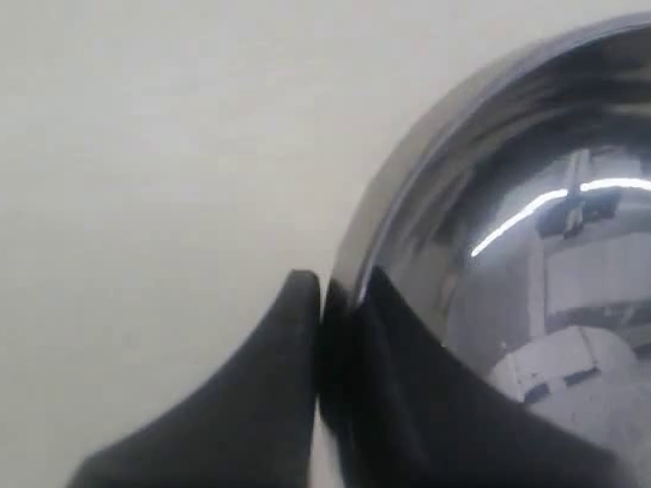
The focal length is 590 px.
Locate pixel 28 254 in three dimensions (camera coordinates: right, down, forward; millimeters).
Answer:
(-105, 4, 212)

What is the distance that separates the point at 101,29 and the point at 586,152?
168 millimetres

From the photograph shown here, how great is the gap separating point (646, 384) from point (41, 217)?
20.1 centimetres

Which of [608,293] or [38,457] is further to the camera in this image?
[38,457]

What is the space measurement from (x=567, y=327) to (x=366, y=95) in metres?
0.11

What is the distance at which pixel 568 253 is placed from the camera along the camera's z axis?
0.16 meters

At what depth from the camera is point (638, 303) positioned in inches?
6.53

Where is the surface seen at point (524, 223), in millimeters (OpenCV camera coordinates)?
(55, -6, 163)

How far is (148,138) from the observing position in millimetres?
214

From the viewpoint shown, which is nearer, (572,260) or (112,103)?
(572,260)

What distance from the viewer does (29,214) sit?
21.1 centimetres

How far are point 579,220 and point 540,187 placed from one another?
0.01 metres

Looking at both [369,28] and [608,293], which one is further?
[369,28]

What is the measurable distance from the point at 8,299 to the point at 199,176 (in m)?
0.08

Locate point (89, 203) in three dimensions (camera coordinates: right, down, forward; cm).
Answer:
(-8.5, -1.5, 21.4)

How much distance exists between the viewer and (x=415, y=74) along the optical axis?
224 mm

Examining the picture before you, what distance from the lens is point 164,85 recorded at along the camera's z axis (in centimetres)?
21.4

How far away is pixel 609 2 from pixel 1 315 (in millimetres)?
259

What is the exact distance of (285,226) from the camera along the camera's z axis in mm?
222

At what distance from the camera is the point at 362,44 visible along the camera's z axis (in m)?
0.22

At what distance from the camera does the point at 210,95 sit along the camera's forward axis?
21.6cm
